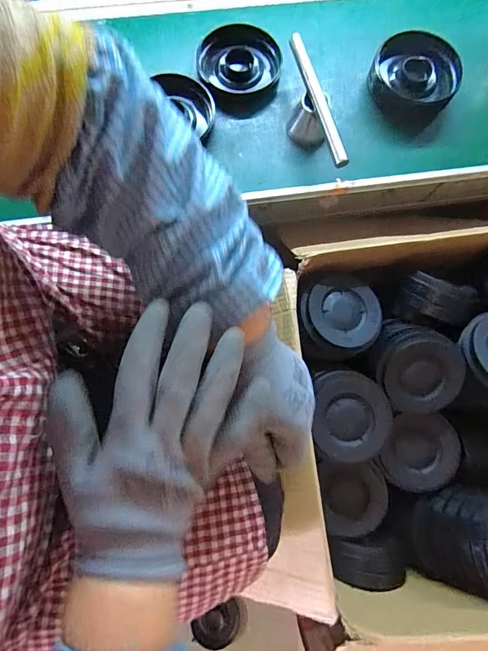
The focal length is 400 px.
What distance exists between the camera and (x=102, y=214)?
0.243m

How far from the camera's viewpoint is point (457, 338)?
579 millimetres

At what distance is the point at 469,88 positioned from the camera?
630 millimetres

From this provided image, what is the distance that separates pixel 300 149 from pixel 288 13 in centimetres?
24.4

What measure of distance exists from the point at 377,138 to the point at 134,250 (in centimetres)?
46.2

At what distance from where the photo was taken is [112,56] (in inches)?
8.52

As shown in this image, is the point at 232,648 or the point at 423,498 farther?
the point at 232,648

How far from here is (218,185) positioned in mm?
274

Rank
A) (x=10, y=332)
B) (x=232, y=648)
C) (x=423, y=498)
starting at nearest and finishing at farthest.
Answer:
(x=10, y=332) → (x=423, y=498) → (x=232, y=648)

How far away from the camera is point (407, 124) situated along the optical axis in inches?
22.09

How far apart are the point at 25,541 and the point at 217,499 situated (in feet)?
0.561

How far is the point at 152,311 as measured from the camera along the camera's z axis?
0.806 feet

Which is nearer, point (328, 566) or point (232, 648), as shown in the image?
point (328, 566)

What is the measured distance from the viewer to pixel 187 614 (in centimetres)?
38.2

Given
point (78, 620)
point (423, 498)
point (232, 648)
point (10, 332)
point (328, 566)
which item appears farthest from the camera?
point (232, 648)

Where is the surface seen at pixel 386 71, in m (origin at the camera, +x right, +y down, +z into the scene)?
(0.212, -0.379, 0.557)

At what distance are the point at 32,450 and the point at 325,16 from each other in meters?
0.711

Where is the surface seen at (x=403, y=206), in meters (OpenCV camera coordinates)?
(0.292, -0.222, 0.712)

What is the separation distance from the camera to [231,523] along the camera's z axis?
37.1 cm

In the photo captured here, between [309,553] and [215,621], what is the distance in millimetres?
781

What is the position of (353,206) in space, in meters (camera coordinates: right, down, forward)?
(0.191, -0.211, 0.679)

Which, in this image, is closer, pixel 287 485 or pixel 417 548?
pixel 287 485

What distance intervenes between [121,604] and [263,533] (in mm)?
168
